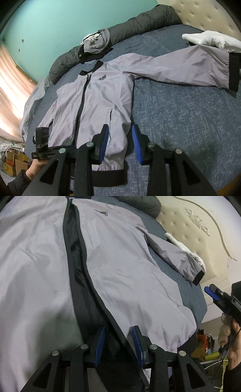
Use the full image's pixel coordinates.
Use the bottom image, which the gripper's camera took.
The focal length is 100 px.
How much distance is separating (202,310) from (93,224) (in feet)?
2.179

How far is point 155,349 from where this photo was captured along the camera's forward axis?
70 millimetres

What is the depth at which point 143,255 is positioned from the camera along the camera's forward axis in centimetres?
24.6

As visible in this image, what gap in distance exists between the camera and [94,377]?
7.8cm

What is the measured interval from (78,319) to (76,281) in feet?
0.160

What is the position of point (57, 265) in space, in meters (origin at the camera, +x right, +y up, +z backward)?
(-0.081, 0.038, -0.104)

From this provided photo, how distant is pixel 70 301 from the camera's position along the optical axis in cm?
10.2

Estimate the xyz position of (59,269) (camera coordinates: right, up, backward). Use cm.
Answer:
(-7.7, 3.3, -10.5)

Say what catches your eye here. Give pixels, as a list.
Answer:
- tufted beige headboard [190, 232]

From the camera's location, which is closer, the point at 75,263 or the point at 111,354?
the point at 111,354

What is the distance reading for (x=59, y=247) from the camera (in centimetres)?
11.7

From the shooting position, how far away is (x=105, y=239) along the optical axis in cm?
18.0

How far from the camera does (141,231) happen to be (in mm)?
293

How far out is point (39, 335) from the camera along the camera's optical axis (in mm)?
66

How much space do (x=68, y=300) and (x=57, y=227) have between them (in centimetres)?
15.3

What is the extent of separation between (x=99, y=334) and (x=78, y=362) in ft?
0.130

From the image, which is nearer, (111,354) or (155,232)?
(111,354)

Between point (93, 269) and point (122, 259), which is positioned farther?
point (122, 259)
